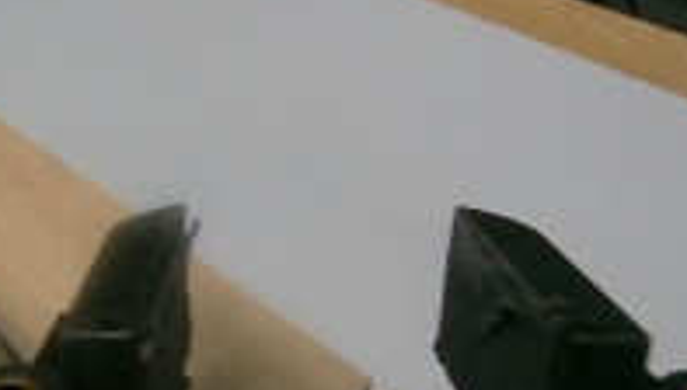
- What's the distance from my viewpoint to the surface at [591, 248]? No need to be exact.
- I'd say 30 cm.
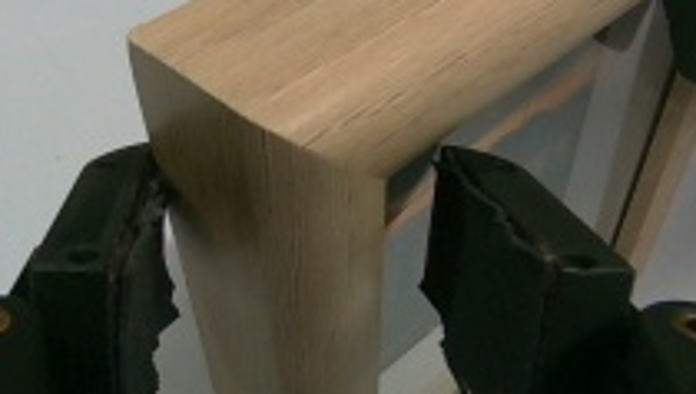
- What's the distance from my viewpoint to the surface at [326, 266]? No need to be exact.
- I'd say 9 cm.
